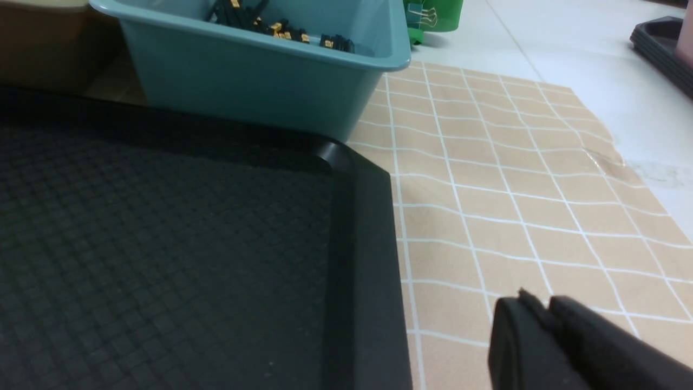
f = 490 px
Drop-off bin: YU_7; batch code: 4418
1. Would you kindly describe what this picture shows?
A black tray sits in front of a blue-green bin holding dark items, next to a beige surface with a pale grid pattern, with a blurry dark shape at the bottom edge.
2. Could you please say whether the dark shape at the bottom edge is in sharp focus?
No, it looks blurry.
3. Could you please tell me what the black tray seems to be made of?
Plastic
4. Now determine: the spot located at (514,189) or the surface at (228,75), which is farther from the camera?
spot located at (514,189)
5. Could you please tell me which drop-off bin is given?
YU_7
6. Depth reading at the surface at (457,124) in inches? Just the number.
19.2
